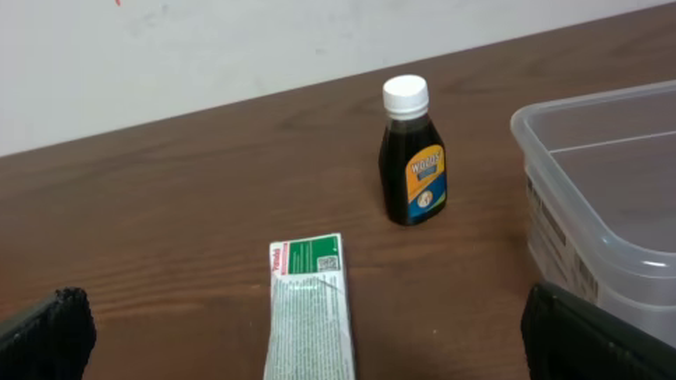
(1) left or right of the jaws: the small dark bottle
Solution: Right, as far as I can tell.
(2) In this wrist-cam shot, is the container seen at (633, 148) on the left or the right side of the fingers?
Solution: It's right for the container seen at (633, 148).
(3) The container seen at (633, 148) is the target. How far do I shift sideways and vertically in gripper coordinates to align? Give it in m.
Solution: It's 0.209m right and 0.051m down.
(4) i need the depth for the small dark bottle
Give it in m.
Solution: I'd say 0.316m.
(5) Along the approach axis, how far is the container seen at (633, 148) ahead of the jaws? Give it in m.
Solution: 0.180m forward.
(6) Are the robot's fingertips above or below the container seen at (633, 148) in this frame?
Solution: In the frame, the robot's fingertips are below the container seen at (633, 148).
